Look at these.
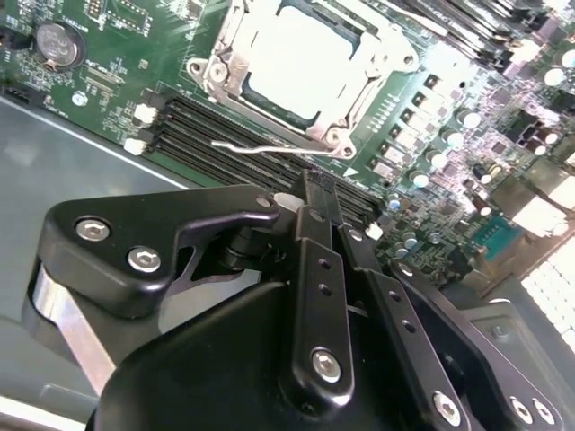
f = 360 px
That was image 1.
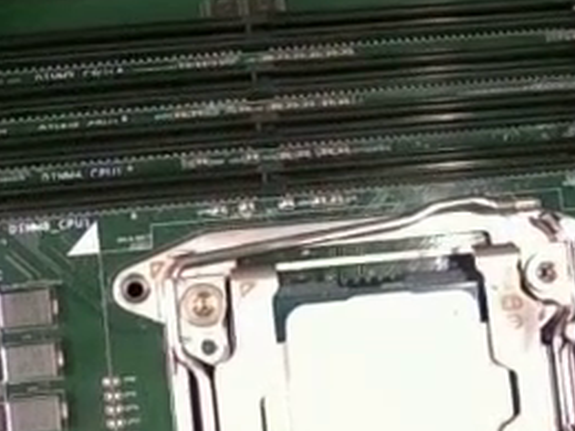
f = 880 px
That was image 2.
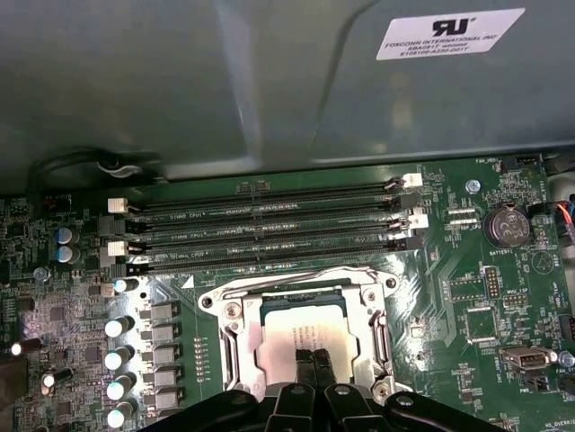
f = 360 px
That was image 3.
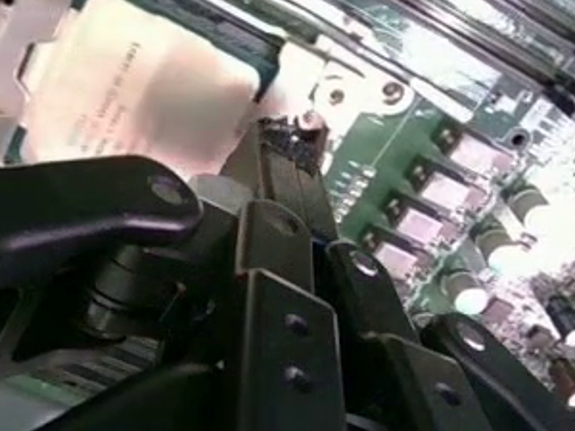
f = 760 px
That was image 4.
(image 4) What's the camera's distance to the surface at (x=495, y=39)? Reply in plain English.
The surface at (x=495, y=39) sits about 16.2 cm away.

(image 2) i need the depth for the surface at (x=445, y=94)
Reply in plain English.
Estimated at 18.8 cm.

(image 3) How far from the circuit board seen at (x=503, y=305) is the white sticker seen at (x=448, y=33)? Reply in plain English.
My estimate is 15.4 cm.

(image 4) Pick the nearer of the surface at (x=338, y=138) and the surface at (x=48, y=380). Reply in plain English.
It's the surface at (x=338, y=138).

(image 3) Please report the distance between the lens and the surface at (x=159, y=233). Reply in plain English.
It's about 18.0 cm away.

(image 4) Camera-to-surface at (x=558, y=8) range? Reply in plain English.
15.9 cm, roughly.

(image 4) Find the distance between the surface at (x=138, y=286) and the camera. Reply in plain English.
The depth is 11.0 cm.

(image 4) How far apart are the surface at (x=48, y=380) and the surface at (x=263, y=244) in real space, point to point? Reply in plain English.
They're about 11.1 cm apart.

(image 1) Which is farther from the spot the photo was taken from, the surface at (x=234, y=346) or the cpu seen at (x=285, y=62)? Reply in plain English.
My answer is the cpu seen at (x=285, y=62).

